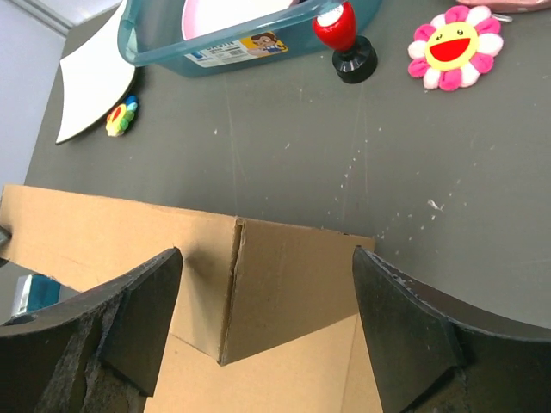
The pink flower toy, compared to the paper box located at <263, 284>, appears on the right side in the image.
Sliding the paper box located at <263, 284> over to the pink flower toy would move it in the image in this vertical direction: up.
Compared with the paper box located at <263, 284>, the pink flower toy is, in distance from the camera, farther.
